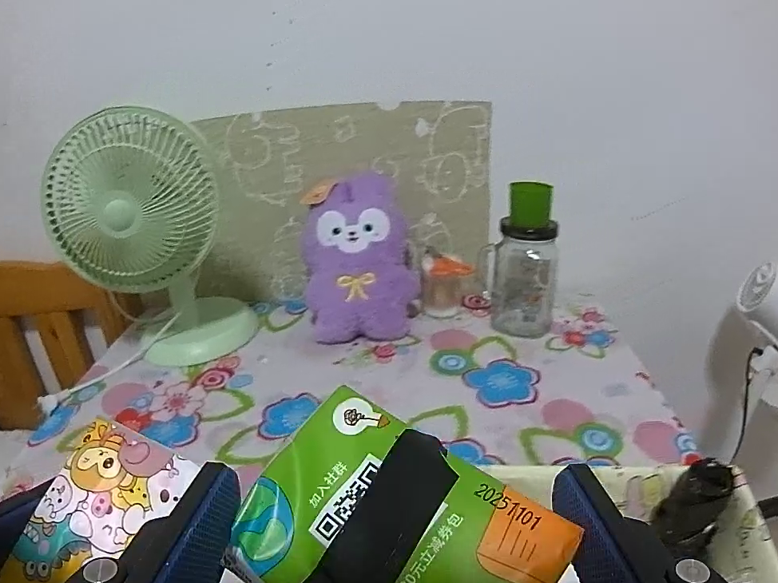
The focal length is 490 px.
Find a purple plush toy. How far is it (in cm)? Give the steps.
Pixel: (362, 289)
Opposite edges: (304, 260), (405, 254)
Size in pixels = sqrt((405 - 304)**2 + (260 - 254)**2) = 101 px
True size ~ 12.7 cm
Distance = focal length * true size / size in pixels = 490 * 12.7 / 101 = 61.6 cm
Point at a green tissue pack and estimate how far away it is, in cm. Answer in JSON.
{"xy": [402, 556], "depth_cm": 9.6}
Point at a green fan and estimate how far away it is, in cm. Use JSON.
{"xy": [127, 188], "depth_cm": 43.3}
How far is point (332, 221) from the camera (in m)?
0.605
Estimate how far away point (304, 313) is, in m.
0.691
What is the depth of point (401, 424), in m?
0.117
